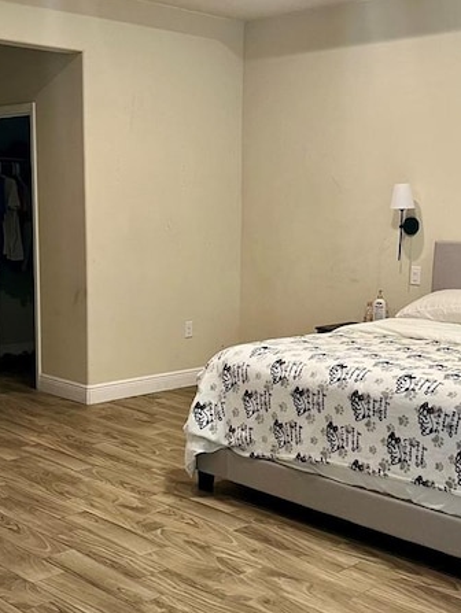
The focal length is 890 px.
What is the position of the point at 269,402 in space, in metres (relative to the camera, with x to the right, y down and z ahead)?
(0.17, 0.42, 3.87)

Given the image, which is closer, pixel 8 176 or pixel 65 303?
pixel 65 303

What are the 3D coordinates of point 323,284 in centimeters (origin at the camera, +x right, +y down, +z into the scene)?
(64, -15, 613)

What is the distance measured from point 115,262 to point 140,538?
2.64 meters

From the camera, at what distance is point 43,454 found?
478 cm

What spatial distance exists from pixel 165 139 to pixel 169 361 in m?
1.55

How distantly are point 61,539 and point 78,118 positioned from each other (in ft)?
9.86

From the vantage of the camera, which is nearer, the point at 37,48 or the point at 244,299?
the point at 37,48

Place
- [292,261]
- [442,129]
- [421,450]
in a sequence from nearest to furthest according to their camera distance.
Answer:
[421,450] < [442,129] < [292,261]

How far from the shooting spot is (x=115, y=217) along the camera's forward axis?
5.89 m

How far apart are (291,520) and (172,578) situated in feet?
2.64

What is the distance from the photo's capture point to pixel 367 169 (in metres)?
5.79

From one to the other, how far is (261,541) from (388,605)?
712 millimetres

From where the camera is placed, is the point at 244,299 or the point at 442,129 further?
the point at 244,299

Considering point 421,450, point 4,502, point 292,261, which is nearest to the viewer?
point 421,450

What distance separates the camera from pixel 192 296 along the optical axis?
21.1ft

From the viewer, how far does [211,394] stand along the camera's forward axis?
4109mm

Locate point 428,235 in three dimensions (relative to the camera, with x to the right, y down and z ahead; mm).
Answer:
(1219, -437, 5498)

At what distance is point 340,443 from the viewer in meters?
3.60

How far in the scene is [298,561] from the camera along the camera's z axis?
3.43 m

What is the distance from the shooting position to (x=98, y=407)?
19.0 ft

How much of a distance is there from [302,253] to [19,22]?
2368 millimetres

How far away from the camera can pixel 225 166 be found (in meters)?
6.51
